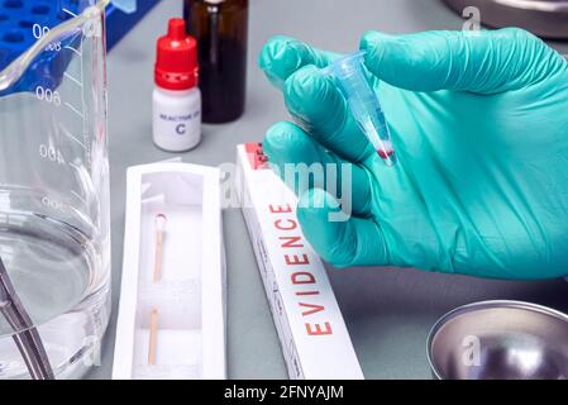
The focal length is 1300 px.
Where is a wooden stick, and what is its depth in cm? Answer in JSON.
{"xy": [158, 247], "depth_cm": 54.2}
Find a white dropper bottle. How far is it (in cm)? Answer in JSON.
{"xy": [176, 91], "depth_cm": 59.3}
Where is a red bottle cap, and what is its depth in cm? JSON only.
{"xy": [176, 58], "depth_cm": 58.2}
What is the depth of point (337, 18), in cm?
73.4
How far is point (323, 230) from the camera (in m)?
0.50
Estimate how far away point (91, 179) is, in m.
0.51
